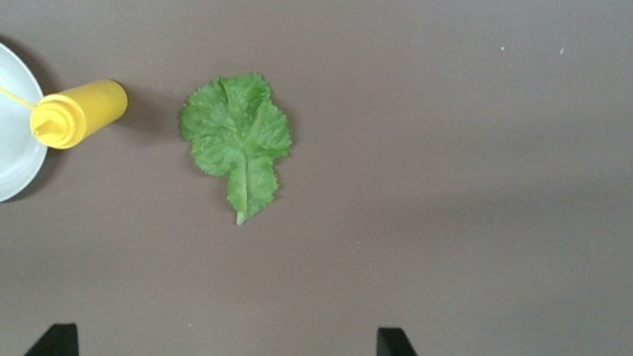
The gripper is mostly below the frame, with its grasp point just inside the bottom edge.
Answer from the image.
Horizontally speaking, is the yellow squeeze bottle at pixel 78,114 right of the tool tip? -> nope
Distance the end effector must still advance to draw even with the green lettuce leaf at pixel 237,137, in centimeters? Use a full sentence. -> In the pointing direction, the distance still to close between the jaws and the green lettuce leaf at pixel 237,137 is 40.4 centimeters.
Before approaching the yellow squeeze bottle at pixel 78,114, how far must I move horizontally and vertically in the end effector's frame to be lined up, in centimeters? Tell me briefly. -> Go 14.5 centimeters left and 6.2 centimeters up.
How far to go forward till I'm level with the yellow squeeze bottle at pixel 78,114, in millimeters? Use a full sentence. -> Along the gripper's pointing direction, the yellow squeeze bottle at pixel 78,114 lies ahead of the fingertips by 276 millimeters.
